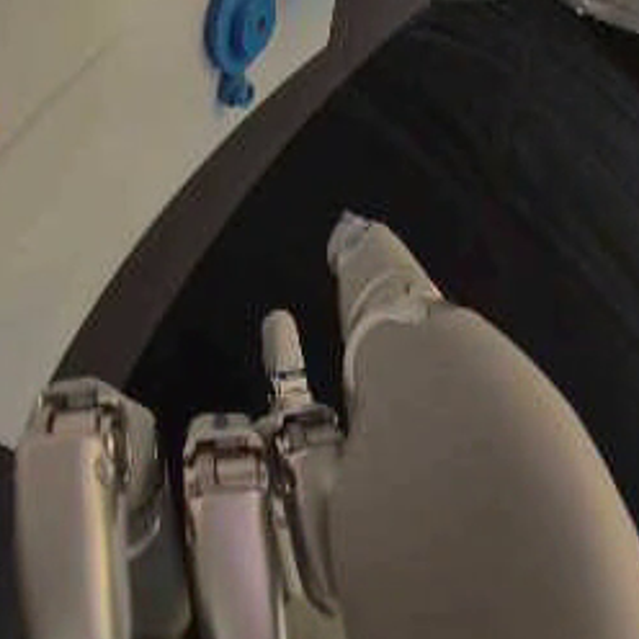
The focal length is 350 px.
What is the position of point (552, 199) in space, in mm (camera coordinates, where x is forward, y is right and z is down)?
(853, 657, -302)

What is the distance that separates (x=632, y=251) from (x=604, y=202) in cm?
16.5

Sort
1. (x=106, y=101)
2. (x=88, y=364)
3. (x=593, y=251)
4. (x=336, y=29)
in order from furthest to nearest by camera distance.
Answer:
(x=593, y=251), (x=336, y=29), (x=88, y=364), (x=106, y=101)

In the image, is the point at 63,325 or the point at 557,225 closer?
the point at 63,325

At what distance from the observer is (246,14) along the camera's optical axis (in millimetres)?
194

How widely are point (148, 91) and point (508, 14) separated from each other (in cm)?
172.2

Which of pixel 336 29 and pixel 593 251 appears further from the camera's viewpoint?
pixel 593 251

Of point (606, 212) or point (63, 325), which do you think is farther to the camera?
point (606, 212)

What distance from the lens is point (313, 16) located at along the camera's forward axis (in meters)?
0.296

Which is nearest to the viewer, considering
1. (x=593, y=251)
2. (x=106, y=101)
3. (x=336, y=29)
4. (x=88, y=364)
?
(x=106, y=101)

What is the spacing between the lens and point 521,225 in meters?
0.800

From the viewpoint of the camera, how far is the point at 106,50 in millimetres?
143

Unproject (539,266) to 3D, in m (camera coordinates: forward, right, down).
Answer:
(0.770, 0.548, -0.123)

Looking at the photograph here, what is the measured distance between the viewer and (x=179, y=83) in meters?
0.202

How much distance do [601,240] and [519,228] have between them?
34.6 cm

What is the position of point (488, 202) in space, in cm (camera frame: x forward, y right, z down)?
(80.5, 41.5, -24.9)

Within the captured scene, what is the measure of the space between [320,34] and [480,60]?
101.4 centimetres

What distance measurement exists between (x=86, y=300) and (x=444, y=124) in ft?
2.999

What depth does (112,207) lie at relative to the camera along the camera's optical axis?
0.200 metres

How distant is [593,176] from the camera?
0.934m

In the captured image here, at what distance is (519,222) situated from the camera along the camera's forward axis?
2.628ft

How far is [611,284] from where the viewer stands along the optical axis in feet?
2.608
